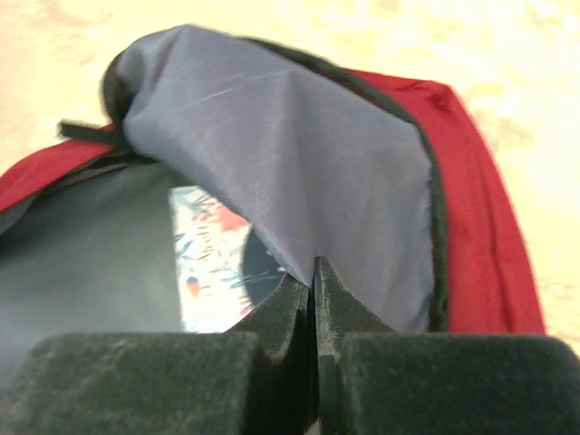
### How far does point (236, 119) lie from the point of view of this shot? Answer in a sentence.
The camera sees point (236, 119) at a depth of 16.5 centimeters.

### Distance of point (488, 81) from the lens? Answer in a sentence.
The camera is separated from point (488, 81) by 34.0 centimeters.

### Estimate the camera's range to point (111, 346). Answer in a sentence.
The camera is separated from point (111, 346) by 3.5 centimeters.

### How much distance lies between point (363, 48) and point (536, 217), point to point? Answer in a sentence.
distance from point (363, 48) to point (536, 217) is roughly 21.0 centimeters

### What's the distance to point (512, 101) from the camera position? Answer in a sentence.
Seen from the camera, point (512, 101) lies at a depth of 33.5 centimeters.

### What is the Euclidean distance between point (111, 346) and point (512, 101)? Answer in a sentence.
The distance of point (111, 346) from point (512, 101) is about 38.5 centimeters.

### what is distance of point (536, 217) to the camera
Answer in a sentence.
Point (536, 217) has a depth from the camera of 31.6 centimeters.

